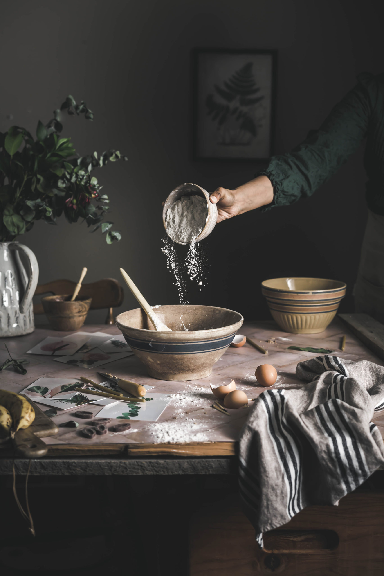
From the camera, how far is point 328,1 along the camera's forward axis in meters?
2.26

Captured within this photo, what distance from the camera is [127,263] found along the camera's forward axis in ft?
8.00

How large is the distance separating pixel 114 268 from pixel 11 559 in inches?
57.7

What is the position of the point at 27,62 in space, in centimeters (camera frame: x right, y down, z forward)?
(-80, -110, 226)

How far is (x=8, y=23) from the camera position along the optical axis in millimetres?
2227

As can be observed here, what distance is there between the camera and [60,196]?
4.95 ft

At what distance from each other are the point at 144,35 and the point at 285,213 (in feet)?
3.65

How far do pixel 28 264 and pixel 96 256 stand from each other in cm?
97

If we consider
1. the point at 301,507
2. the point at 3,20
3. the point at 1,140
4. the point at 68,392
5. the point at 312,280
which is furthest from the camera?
the point at 3,20

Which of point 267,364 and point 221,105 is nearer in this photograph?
point 267,364

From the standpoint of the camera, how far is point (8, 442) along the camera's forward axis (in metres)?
0.78

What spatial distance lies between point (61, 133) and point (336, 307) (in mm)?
1600

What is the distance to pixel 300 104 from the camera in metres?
2.33

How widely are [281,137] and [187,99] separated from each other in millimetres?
510

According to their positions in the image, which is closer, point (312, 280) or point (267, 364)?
point (267, 364)

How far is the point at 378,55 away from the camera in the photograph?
2.31 meters

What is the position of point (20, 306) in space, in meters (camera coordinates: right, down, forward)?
(-0.54, 0.06, 1.47)

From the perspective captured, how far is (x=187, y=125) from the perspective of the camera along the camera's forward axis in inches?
91.0

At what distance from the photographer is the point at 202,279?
249cm

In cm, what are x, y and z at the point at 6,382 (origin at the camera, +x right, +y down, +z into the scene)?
(-44, 22, 109)

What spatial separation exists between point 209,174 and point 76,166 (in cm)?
96

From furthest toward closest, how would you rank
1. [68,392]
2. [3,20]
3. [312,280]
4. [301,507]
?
1. [3,20]
2. [312,280]
3. [68,392]
4. [301,507]
